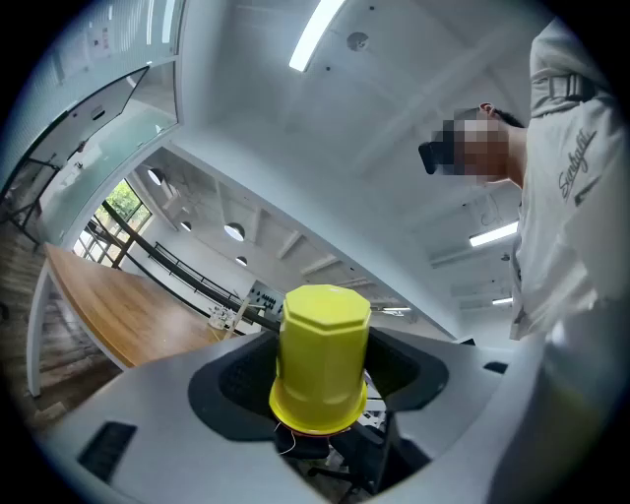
Q: Which of these is closer to the viewer: the surface at (x=356, y=176) or the surface at (x=222, y=228)?
A: The surface at (x=356, y=176)
Q: How much is the distance from the surface at (x=361, y=188) to the surface at (x=222, y=228)?
A: About 6.64m
Q: camera to the surface at (x=379, y=269) distance pls
A: About 2.23m
